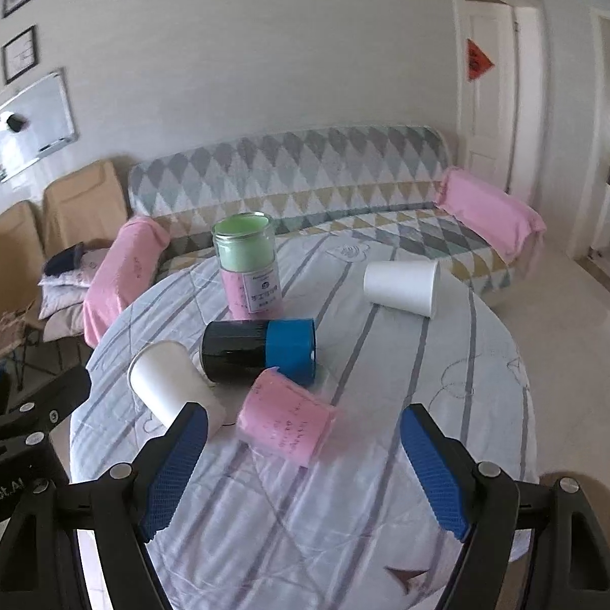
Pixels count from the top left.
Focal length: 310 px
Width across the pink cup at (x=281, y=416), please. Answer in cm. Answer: 6.5cm.
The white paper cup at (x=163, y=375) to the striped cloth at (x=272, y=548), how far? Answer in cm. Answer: 17.5cm.
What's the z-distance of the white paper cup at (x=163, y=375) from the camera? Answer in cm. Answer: 25.9cm.
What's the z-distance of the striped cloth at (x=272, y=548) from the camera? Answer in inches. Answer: 7.7in.
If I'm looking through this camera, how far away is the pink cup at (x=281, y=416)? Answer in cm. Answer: 22.5cm.
